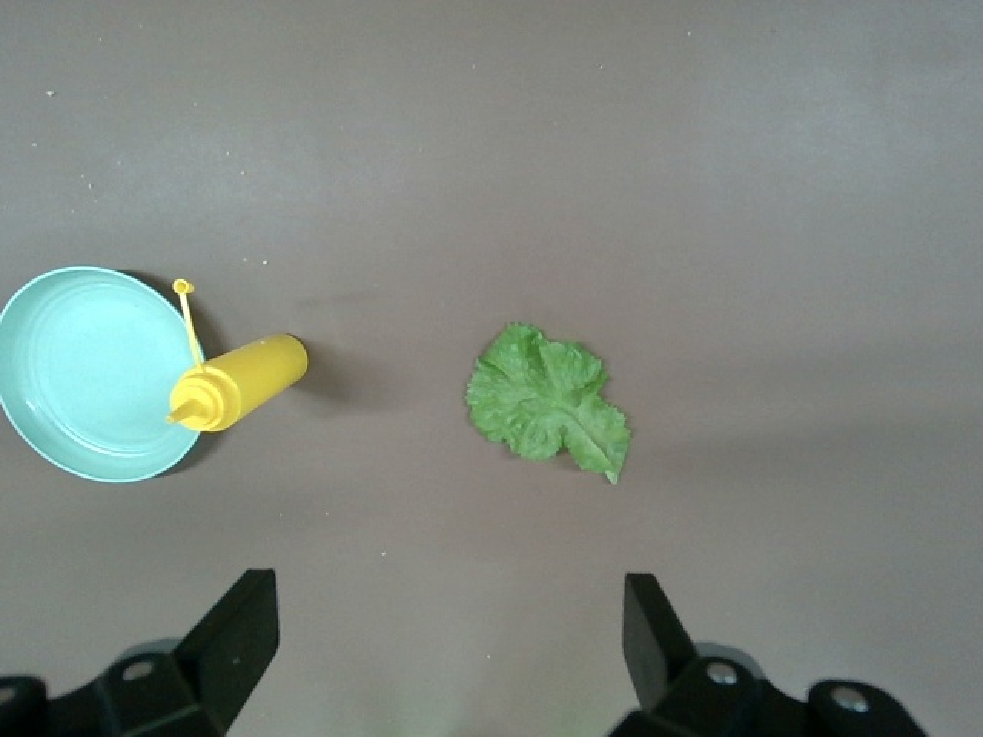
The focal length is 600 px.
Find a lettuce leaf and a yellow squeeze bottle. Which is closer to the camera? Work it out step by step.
Lettuce leaf: at (547, 399), depth: about 52.5 cm
Yellow squeeze bottle: at (238, 381), depth: about 41.2 cm
Compare the depths: 41.2 < 52.5
Answer: yellow squeeze bottle
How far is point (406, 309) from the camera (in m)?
0.52
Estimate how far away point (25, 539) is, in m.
0.59
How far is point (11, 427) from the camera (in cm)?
56.8
